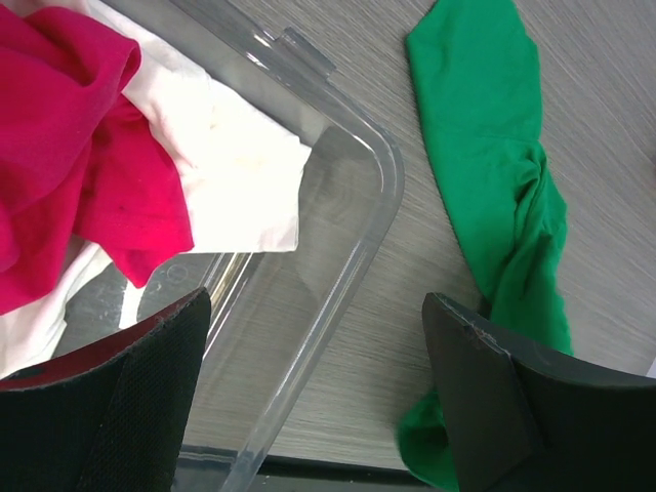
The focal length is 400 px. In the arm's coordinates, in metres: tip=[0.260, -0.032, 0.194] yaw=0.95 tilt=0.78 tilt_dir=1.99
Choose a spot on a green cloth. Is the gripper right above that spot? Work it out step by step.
Green cloth: at (475, 62)
Spot straight below the gripper: (218, 225)
Error right in the picture ≈ 0.245 m
Error up in the picture ≈ 0.138 m
Picture right, in the arm's axes = (cos(yaw), sin(yaw)) = (cos(0.95), sin(0.95)) = (0.582, 0.813)
Picture up, in the arm's axes = (-sin(yaw), cos(yaw)) = (-0.813, 0.582)
Move = error right * picture right + error up * picture up = 0.245 * (0.582, 0.813) + 0.138 * (-0.813, 0.582) = (0.030, 0.280) m
Target = tip + move = (0.260, -0.032) + (0.030, 0.280) = (0.290, 0.248) m
Distance to move = sqrt(0.030^2 + 0.280^2) = 0.282 m
Lined up (within 0.02 m)? 0.282 >= 0.02, so no
